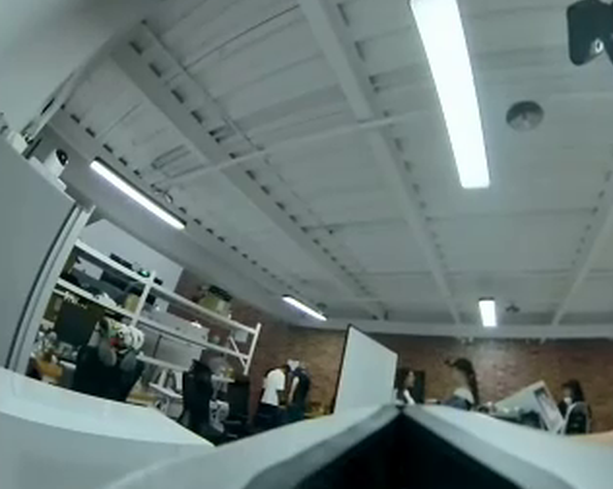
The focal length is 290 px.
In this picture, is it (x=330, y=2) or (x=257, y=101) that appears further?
(x=257, y=101)

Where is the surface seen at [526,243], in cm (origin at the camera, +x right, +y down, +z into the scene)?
(201.5, -3.3, 222.8)

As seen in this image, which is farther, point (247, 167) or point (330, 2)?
point (247, 167)

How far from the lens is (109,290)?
282.4 centimetres

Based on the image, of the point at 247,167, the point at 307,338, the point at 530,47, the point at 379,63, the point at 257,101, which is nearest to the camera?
the point at 530,47

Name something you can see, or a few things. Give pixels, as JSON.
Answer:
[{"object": "microwave", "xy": [74, 460]}]

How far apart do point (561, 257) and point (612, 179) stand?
3.963 feet

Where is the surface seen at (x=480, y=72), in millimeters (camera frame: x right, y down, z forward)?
(843, -915, 1226)

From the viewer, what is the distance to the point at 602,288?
223.5cm

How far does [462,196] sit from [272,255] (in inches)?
96.38

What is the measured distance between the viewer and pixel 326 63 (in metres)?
1.494

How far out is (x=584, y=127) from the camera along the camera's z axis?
3.811ft

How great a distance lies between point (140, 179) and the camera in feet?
9.730

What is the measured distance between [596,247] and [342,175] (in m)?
2.173

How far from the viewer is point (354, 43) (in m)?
1.341

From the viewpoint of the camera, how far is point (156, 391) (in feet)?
8.050

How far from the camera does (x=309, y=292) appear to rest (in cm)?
436.2

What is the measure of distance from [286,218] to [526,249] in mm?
2369
